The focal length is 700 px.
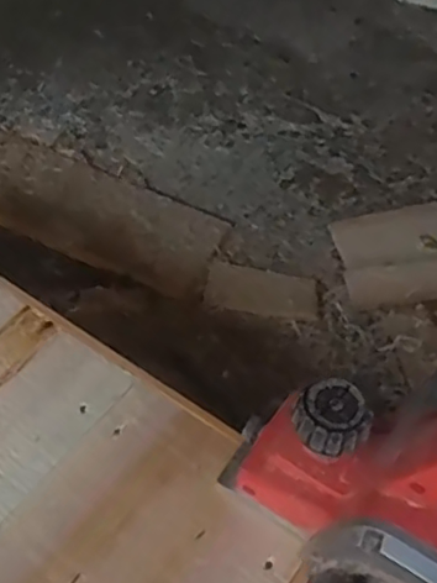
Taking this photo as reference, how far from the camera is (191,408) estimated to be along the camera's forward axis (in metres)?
0.477

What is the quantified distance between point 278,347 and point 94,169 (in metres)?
0.422

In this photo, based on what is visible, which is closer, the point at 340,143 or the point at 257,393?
the point at 257,393

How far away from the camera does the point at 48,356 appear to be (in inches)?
19.30

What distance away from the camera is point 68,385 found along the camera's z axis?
1.567 feet

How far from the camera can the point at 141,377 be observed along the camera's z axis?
0.489 m

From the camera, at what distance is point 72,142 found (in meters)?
1.162

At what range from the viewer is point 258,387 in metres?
0.893

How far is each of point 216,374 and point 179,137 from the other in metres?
0.481

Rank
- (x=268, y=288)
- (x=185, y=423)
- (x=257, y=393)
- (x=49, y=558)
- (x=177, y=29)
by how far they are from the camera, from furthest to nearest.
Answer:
1. (x=177, y=29)
2. (x=268, y=288)
3. (x=257, y=393)
4. (x=185, y=423)
5. (x=49, y=558)

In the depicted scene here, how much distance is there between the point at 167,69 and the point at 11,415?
1.019 m

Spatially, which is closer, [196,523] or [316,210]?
[196,523]

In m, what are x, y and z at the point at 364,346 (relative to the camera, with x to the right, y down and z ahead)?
(0.199, 0.075, 0.965)

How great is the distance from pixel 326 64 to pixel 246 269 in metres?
0.578

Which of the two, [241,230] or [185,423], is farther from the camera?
[241,230]

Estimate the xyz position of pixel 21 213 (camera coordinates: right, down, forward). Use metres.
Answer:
(-0.293, -0.117, 1.026)

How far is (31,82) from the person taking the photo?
128.7 centimetres

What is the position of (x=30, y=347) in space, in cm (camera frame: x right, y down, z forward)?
(-13.5, 4.0, 49.4)

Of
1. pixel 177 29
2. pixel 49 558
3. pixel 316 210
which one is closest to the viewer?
pixel 49 558

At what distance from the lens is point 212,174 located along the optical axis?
1.150 m

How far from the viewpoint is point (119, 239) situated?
101.0cm

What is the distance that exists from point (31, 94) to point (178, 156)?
0.314 meters

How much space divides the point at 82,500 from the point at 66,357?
0.109 meters
